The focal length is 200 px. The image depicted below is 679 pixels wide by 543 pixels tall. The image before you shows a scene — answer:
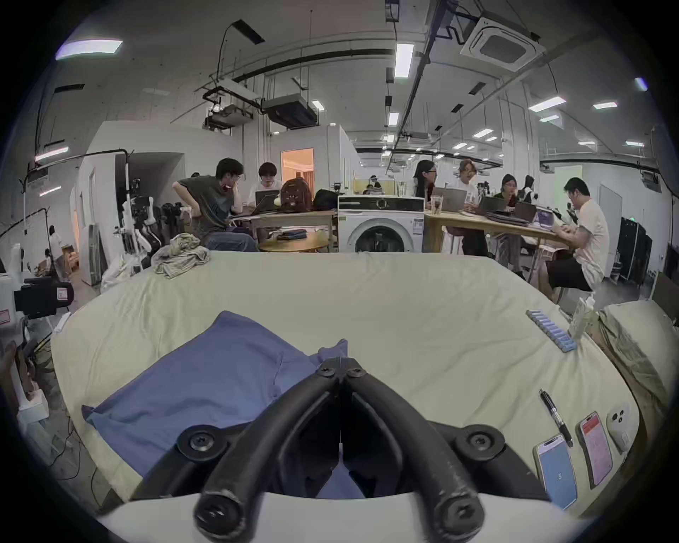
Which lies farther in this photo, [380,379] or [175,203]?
[175,203]

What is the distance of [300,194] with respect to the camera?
1.392 m

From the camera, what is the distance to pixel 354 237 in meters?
1.375

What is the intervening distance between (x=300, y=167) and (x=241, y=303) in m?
6.258

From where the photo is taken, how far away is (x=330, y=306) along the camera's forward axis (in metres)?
0.541

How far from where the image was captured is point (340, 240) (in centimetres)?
139.7

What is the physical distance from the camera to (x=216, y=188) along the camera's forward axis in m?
1.485

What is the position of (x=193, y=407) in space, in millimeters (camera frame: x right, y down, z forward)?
(-237, 221, 220)

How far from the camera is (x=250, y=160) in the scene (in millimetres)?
5146

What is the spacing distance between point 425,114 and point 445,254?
25.479ft

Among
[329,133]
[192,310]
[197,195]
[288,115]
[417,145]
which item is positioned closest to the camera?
[192,310]

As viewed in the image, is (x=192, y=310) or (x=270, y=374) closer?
(x=270, y=374)

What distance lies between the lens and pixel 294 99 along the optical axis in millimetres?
3674

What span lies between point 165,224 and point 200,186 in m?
3.589

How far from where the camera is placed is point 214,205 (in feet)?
4.872

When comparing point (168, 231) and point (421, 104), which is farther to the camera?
point (421, 104)

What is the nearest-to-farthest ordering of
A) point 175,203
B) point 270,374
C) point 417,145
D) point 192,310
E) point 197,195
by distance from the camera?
point 270,374 < point 192,310 < point 197,195 < point 175,203 < point 417,145

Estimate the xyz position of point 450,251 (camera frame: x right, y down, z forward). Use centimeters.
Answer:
(131.2, -24.4, 214.1)

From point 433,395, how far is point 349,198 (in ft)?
4.048

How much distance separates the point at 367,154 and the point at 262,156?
395.1 cm

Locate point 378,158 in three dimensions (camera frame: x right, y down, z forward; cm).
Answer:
(149.0, -433.0, 684.9)

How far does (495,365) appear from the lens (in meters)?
0.290

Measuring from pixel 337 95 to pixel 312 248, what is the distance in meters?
6.771
